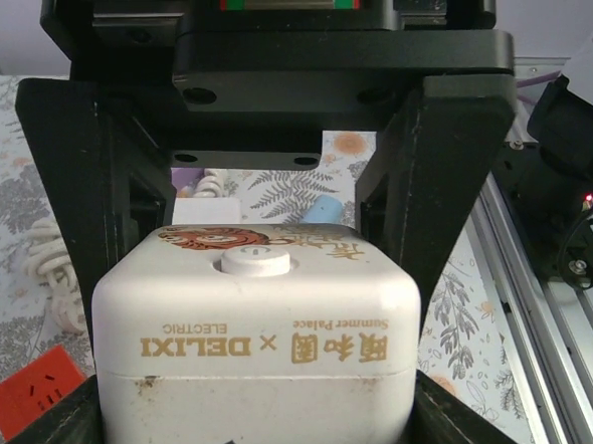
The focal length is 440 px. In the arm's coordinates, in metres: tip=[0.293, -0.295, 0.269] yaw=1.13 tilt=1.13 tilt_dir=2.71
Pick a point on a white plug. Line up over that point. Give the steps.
White plug: at (258, 316)
Spot straight below the gripper: (255, 397)
Offset right in the picture ≈ 0.001 m
Offset up in the picture ≈ 0.000 m
Picture right, in the arm's axes = (cos(yaw), sin(yaw)) = (cos(1.13), sin(1.13)) = (0.427, 0.904)
Picture up, in the arm's axes = (-sin(yaw), cos(yaw)) = (-0.904, 0.427)
Move = offset right · picture right + offset up · picture up = 0.001 · (0.427, 0.904) + 0.000 · (-0.904, 0.427) = (0.000, 0.001) m
Goal = tip + move = (0.293, -0.295) + (0.000, 0.001) = (0.293, -0.294) m
Distance to move = √(0.000² + 0.001²) = 0.001 m
Lined up already (within 0.02 m)? 0.001 < 0.02, so yes
